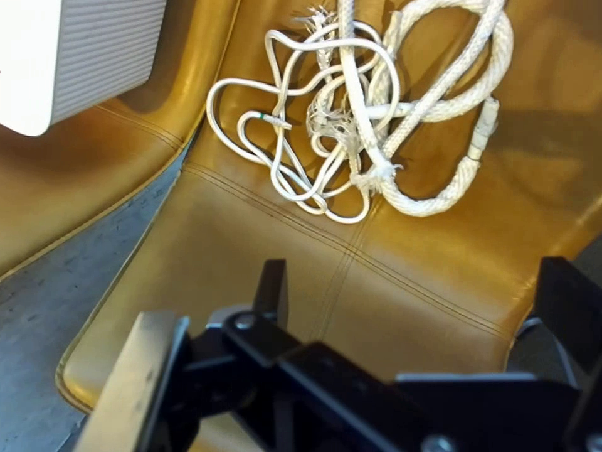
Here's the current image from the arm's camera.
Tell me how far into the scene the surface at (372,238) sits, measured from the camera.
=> Approximately 51.0 cm.
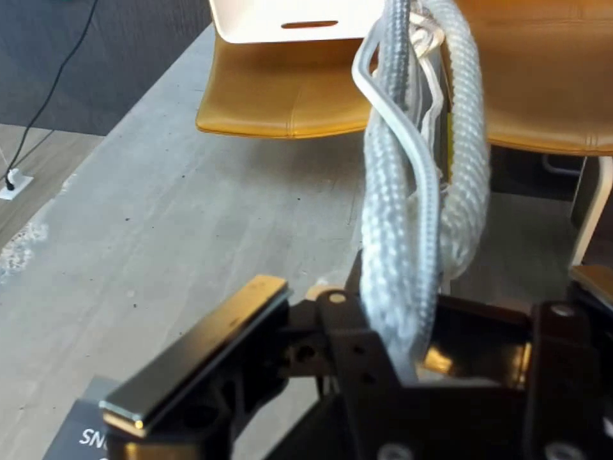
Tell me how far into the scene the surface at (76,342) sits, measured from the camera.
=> Approximately 63.7 cm.
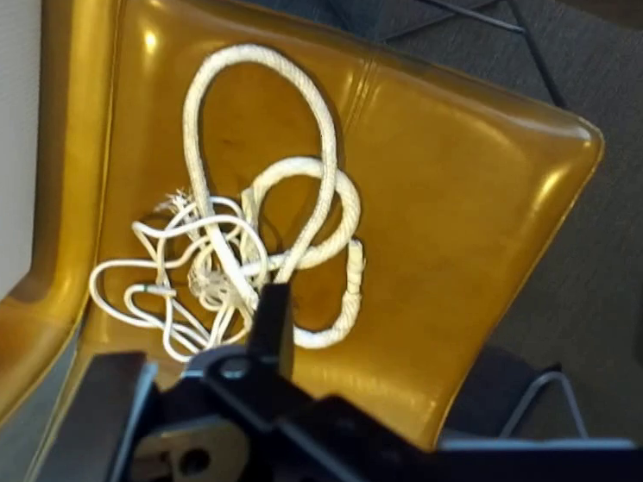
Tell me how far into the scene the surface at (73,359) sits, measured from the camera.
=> Approximately 71.1 cm.
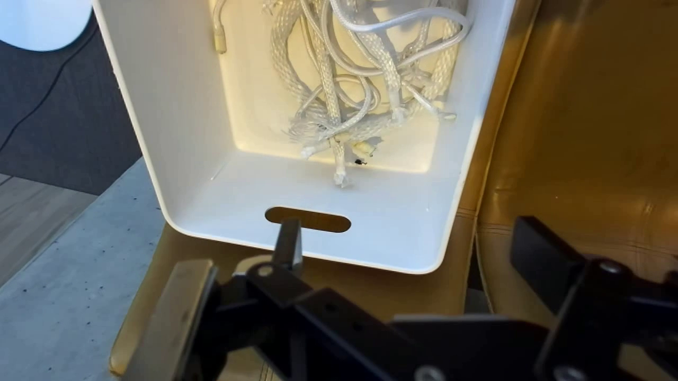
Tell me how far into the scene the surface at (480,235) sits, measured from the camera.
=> Approximately 50.2 cm.
